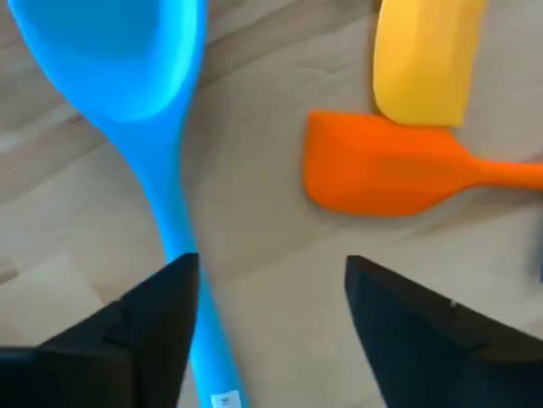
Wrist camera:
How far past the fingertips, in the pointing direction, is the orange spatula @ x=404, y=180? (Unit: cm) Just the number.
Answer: 4.2
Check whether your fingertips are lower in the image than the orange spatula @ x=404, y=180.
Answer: yes
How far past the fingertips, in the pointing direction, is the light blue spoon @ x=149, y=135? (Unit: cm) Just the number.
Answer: 2.6
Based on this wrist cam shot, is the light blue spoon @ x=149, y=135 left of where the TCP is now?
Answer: yes
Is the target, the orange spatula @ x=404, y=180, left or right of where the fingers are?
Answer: right
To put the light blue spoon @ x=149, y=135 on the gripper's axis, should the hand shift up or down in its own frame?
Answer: up
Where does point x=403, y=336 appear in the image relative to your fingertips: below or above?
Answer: below
